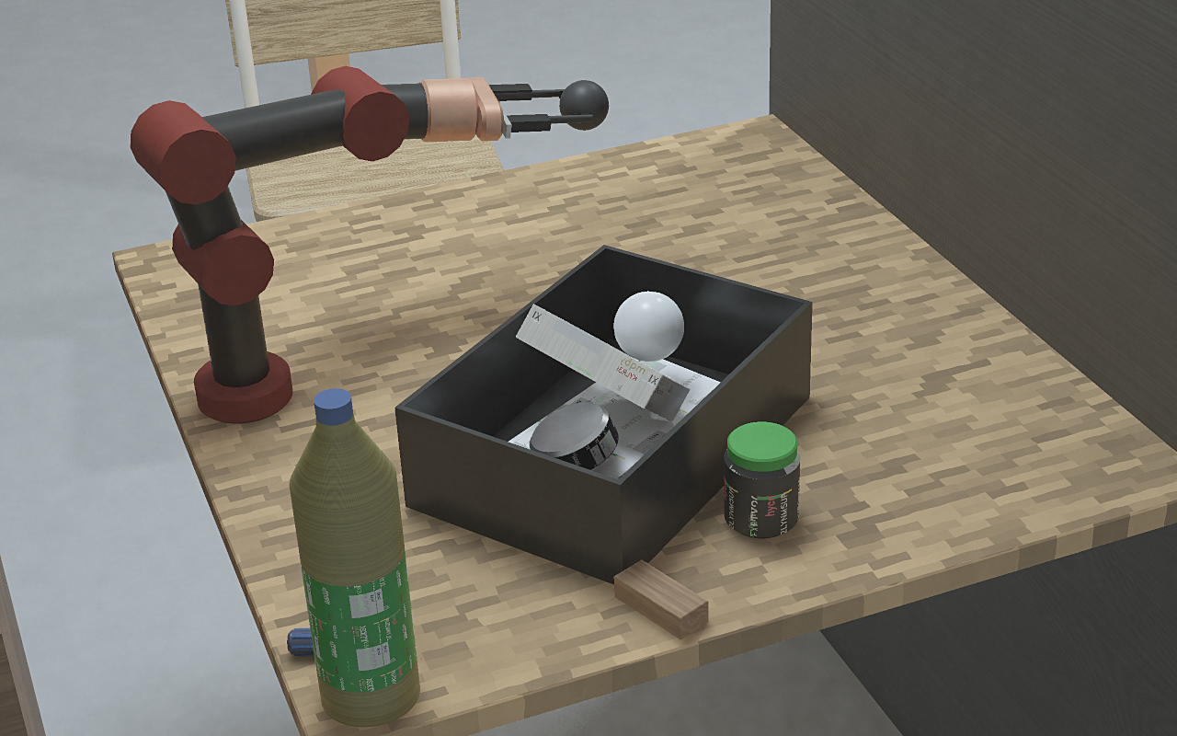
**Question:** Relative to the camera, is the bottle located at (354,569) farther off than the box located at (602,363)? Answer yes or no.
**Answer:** No.

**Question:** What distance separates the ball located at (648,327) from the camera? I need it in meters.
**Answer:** 1.95 m.

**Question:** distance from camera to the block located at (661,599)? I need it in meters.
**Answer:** 1.75 m.

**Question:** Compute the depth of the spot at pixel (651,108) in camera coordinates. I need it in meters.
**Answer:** 4.64 m.

